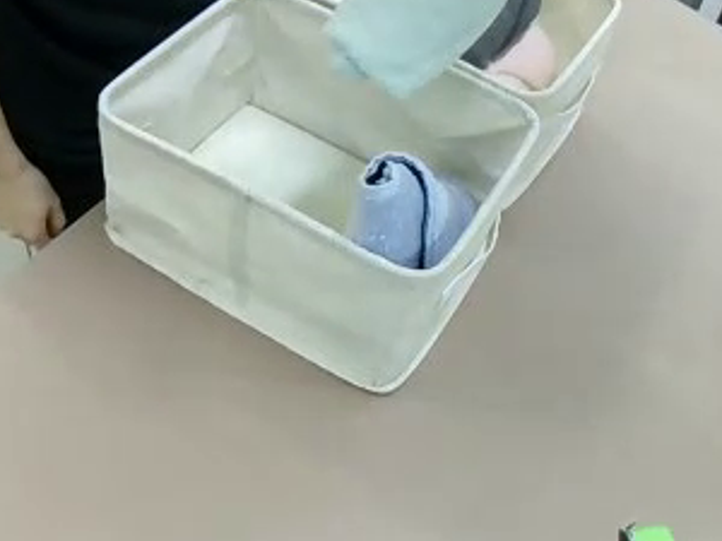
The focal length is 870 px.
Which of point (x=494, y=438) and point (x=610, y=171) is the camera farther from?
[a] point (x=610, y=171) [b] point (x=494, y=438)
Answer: a
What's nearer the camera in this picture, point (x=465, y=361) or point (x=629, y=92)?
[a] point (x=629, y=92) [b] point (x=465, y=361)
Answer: b
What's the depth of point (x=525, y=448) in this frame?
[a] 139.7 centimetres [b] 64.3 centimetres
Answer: b
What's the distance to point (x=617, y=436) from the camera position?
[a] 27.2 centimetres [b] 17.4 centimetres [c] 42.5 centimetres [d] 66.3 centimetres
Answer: d
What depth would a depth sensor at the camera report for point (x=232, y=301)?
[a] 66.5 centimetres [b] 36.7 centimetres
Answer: a
